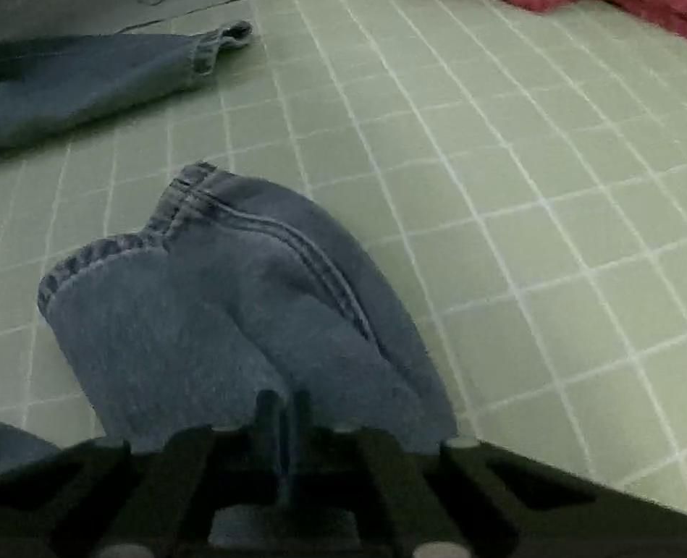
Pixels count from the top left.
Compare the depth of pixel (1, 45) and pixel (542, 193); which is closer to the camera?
pixel (542, 193)
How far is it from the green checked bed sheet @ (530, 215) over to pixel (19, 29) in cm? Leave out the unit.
47.4
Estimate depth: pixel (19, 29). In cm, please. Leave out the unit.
40.4
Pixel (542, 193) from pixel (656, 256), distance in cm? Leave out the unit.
6.8
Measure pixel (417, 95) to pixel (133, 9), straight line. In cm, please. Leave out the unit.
30.0
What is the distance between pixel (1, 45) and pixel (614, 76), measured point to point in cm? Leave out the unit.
51.3
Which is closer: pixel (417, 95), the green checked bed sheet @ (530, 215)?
green checked bed sheet @ (530, 215)
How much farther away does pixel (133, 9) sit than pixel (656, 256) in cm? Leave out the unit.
20.3
